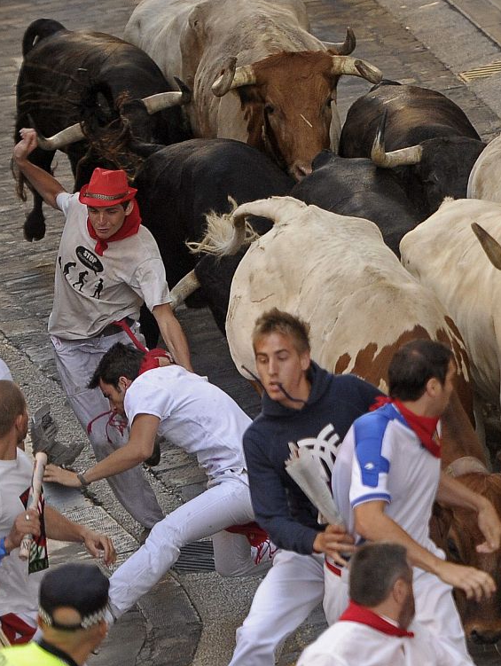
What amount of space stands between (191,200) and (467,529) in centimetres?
765

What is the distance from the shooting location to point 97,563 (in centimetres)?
1456

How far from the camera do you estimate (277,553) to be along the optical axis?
11.7 m

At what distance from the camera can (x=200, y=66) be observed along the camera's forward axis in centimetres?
2304

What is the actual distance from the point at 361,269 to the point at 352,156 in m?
8.38

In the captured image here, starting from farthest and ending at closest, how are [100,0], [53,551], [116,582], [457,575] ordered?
[100,0], [53,551], [116,582], [457,575]

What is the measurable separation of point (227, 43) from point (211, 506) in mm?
10462

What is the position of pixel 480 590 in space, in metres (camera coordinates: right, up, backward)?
(0.74, -0.82, -8.78)

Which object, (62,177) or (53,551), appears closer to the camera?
(53,551)

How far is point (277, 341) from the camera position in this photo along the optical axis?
10094 mm

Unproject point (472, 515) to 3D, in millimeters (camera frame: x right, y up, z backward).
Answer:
(887, -731, -10948)

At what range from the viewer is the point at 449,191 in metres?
18.5

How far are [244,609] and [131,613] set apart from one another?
60 cm

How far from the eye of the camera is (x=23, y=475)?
1092 centimetres

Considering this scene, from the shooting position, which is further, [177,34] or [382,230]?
[177,34]

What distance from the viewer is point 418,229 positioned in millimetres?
15843

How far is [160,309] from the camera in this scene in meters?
15.2

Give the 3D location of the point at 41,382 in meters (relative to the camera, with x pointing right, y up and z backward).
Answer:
(-1.46, -0.35, -19.08)

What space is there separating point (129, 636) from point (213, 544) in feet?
2.78

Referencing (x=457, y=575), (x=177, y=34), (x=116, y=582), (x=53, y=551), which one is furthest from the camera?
(x=177, y=34)

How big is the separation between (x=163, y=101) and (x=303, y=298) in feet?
25.0

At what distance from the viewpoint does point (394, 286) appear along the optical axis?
526 inches

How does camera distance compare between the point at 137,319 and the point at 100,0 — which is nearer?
the point at 137,319
